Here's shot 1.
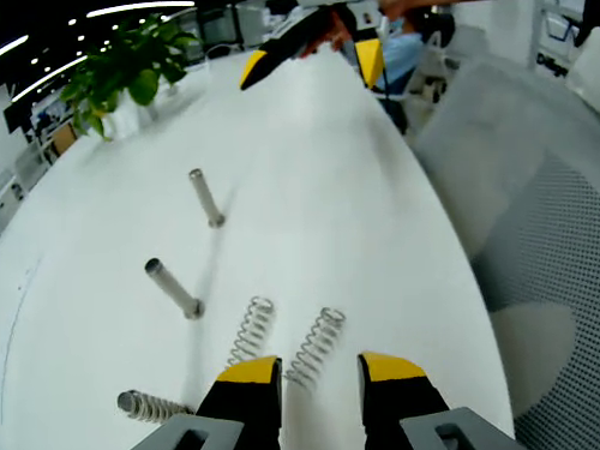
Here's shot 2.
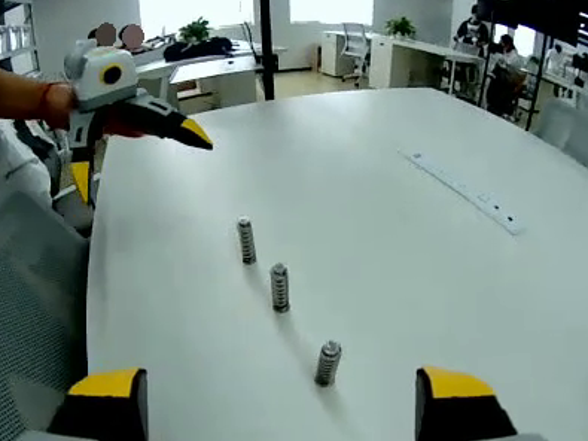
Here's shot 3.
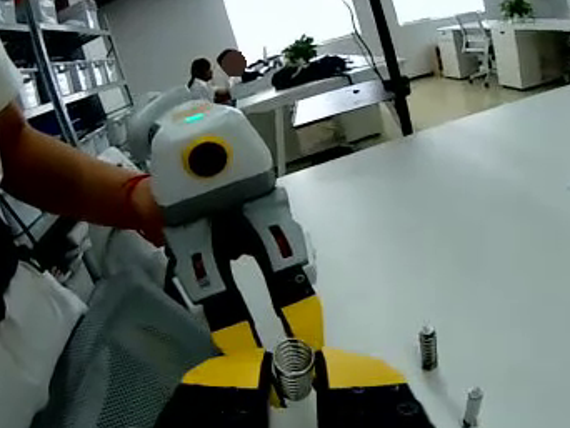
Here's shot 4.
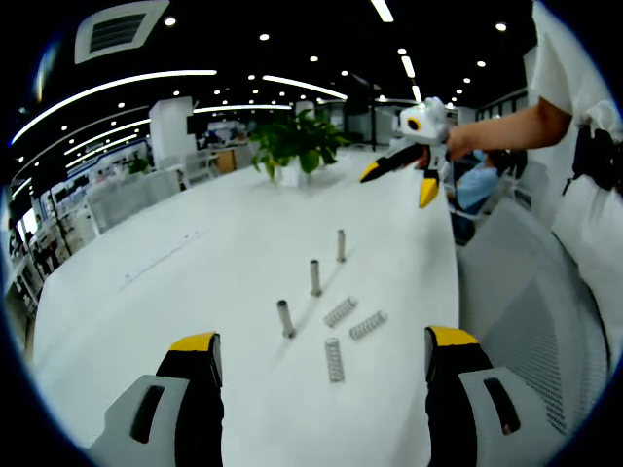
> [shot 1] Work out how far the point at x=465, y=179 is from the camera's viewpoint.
Approx. 0.214 m.
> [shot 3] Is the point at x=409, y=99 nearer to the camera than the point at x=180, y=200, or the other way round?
The point at x=180, y=200.
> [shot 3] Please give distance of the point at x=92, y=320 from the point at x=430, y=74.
Approx. 5.307 m.
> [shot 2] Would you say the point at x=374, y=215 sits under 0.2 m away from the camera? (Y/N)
N.
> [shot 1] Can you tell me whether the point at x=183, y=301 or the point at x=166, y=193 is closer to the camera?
The point at x=183, y=301.
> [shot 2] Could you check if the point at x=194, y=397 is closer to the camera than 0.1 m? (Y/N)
N.
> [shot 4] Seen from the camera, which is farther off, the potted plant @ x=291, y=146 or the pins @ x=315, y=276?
The potted plant.
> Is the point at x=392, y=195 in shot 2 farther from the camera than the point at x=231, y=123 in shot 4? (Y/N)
N.
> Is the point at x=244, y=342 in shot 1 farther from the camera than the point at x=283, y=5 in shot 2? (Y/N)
N.
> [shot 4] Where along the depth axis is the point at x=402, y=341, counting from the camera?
Approx. 0.211 m.
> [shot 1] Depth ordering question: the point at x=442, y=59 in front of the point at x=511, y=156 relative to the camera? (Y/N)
N.
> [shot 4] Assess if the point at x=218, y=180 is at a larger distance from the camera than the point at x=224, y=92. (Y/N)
N.
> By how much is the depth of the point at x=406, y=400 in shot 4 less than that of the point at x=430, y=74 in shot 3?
4.415 m.
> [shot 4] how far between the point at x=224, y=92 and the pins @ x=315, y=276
Approx. 6.416 m.
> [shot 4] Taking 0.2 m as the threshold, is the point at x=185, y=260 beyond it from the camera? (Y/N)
Y.
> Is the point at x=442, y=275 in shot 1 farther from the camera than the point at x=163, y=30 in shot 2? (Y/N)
N.
